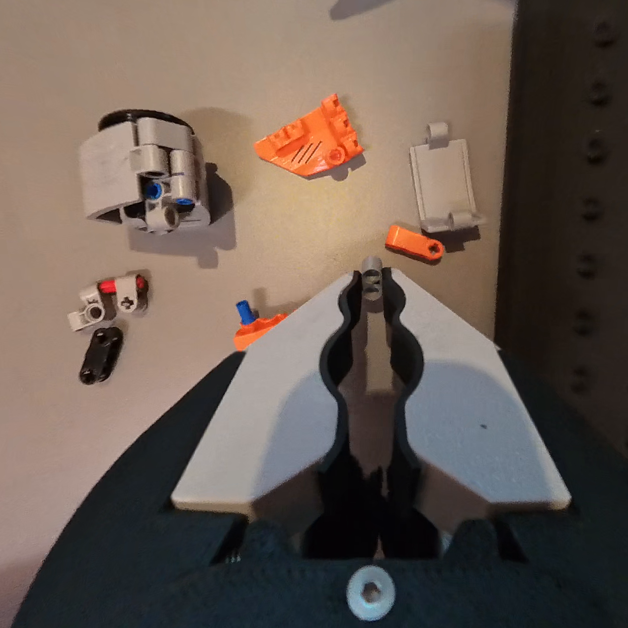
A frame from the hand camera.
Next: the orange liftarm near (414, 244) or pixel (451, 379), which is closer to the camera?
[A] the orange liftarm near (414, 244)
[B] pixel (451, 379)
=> B
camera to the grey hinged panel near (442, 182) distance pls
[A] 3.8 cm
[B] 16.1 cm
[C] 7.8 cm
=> B
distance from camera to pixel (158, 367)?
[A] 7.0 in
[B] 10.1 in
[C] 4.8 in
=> A
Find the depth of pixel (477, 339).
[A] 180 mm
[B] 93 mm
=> B
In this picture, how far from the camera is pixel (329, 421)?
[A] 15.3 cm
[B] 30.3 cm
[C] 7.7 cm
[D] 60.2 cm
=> C
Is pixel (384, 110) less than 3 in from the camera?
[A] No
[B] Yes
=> A
